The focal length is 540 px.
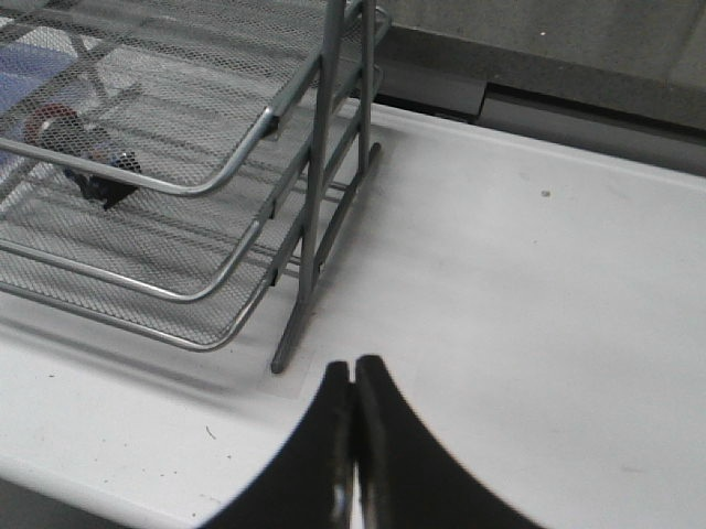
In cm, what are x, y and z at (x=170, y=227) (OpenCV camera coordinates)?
(-15.0, -2.0, 45.5)

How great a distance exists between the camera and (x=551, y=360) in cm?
40.5

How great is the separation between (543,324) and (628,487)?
0.126 metres

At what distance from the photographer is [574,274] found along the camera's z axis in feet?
1.531

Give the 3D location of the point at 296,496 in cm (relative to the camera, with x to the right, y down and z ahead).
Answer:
(-0.6, 3.0, 6.6)

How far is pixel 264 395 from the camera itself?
1.210 ft

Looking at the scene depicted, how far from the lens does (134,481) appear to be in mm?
325

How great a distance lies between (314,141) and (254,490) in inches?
11.12

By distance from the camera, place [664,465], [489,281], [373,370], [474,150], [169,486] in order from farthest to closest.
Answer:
[474,150] → [489,281] → [664,465] → [169,486] → [373,370]

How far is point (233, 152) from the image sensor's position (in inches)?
10.42

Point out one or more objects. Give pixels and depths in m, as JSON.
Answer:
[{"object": "rack", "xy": [200, 186], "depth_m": 0.262}, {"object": "button", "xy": [105, 190], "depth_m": 0.338}]

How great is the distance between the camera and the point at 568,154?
0.584 meters

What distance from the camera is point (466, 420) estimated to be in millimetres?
368

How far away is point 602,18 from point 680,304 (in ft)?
1.094

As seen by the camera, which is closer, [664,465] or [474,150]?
[664,465]

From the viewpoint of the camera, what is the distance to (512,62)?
54.1 centimetres

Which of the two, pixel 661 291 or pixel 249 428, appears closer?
pixel 249 428

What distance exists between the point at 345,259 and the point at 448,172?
0.163 meters
